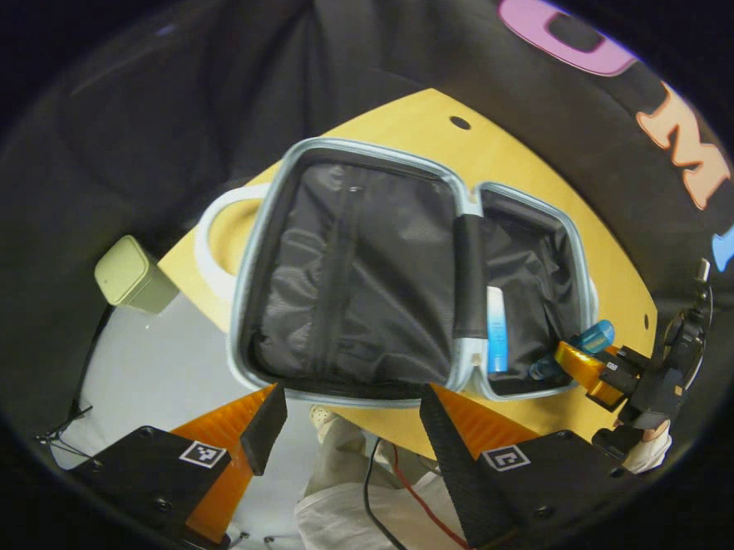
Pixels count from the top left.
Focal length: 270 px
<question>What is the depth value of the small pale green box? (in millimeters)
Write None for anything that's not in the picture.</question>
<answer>About 596 mm.</answer>
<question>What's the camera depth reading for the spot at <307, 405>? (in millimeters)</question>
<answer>About 901 mm.</answer>
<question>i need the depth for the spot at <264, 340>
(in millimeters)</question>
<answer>About 249 mm.</answer>
